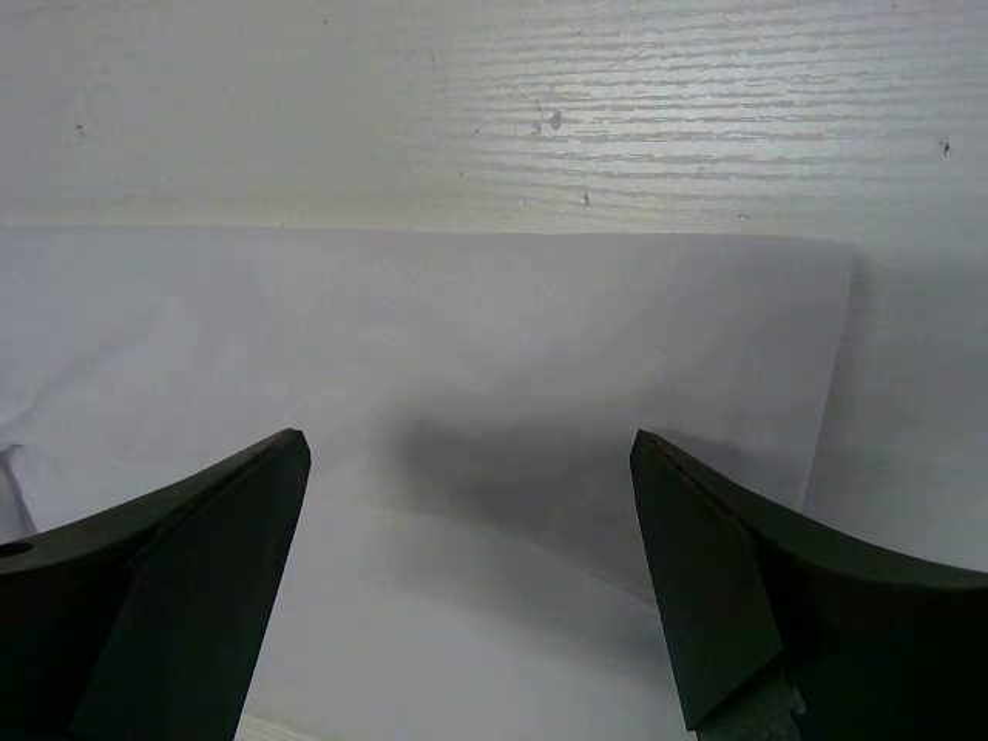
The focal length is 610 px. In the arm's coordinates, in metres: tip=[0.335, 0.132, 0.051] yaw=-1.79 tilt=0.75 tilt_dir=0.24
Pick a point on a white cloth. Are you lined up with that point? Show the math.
White cloth: at (468, 382)
Spot straight below the gripper: (523, 407)
Error right in the picture ≈ -0.019 m
Error up in the picture ≈ 0.006 m
Picture right, in the arm's axes = (cos(yaw), sin(yaw)) = (cos(-1.79), sin(-1.79)) = (-0.217, -0.976)
Picture up, in the arm's axes = (-sin(yaw), cos(yaw)) = (0.976, -0.217)
Move = error right × picture right + error up × picture up = -0.019 × (-0.217, -0.976) + 0.006 × (0.976, -0.217) = (0.010, 0.017) m
New position = tip + move = (0.335, 0.132) + (0.010, 0.017) = (0.345, 0.149) m
Distance to move = √(0.010² + 0.017²) = 0.01972 m
Lined up (within 0.02 m)? 0.01972 < 0.02, so yes
